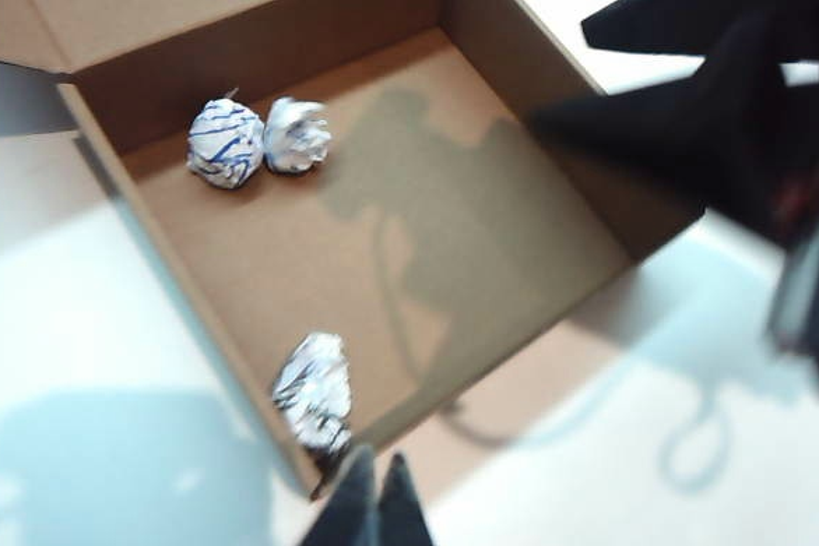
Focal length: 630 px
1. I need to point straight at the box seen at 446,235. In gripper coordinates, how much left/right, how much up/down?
Right: 0.010 metres; down: 0.081 metres
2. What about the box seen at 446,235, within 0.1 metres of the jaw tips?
No
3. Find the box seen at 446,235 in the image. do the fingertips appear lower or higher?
Lower
